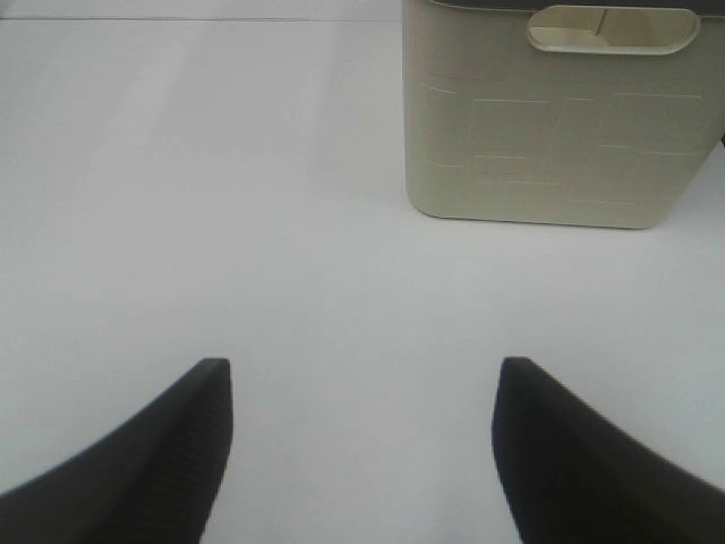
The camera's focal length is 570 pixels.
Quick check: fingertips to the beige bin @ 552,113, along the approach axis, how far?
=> About 0.276 m, forward only.
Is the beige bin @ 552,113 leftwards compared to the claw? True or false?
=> False
